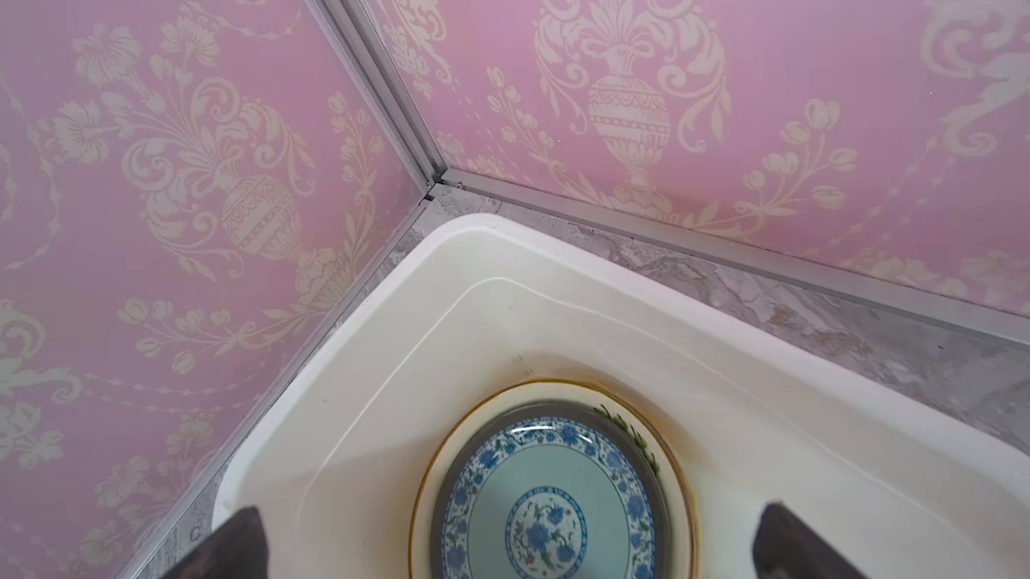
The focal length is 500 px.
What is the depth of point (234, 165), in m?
0.519
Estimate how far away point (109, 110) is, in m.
0.428
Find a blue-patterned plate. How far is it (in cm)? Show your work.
Pixel: (549, 533)
Edges: (431, 527), (668, 568)
Span in the image = sqrt((668 - 431)**2 + (568 - 527)**2) = 241 px
Physical span ~ 15.0 cm
Depth = focal length * physical span / span in the image = 500 * 15.0 / 241 = 31.1 cm
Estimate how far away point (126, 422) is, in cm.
50.0
